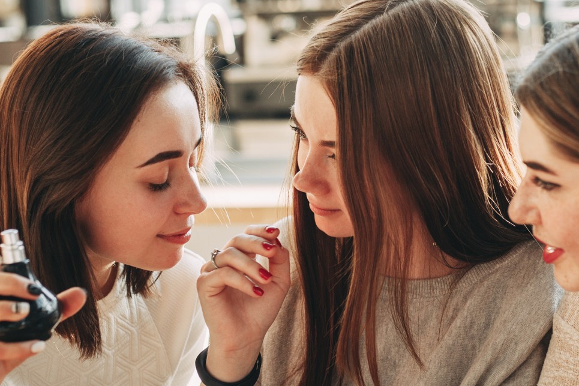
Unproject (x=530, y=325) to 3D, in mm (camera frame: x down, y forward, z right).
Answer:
(157, 1181, 286)

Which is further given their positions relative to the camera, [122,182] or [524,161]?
[122,182]

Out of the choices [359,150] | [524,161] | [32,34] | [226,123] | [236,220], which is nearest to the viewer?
[524,161]

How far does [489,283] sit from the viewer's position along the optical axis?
1.26 meters

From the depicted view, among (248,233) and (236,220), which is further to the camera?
(236,220)

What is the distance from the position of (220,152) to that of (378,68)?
6.95ft

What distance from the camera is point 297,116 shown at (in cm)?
128

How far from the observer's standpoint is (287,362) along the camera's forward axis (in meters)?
1.34

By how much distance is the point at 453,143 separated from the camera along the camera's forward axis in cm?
123

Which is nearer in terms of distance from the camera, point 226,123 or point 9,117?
point 9,117

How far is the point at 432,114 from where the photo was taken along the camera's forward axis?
123 centimetres

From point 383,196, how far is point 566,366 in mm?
305

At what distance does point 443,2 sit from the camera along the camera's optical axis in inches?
50.7

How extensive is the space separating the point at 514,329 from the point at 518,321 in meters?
0.01

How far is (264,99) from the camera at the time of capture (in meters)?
3.37

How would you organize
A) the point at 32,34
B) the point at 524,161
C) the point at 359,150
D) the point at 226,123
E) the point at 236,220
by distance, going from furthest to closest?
the point at 32,34 > the point at 226,123 > the point at 236,220 > the point at 359,150 > the point at 524,161

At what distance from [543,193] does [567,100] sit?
95 mm

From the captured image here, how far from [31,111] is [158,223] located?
22 cm

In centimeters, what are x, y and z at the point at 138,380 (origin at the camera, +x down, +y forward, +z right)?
(26, 143, -21)

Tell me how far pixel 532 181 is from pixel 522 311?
26 cm

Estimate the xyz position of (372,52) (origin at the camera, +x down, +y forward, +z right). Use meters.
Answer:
(-0.17, 1.24, 0.10)

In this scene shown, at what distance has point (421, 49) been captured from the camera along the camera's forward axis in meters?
1.24

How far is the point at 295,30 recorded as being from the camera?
3.38 m
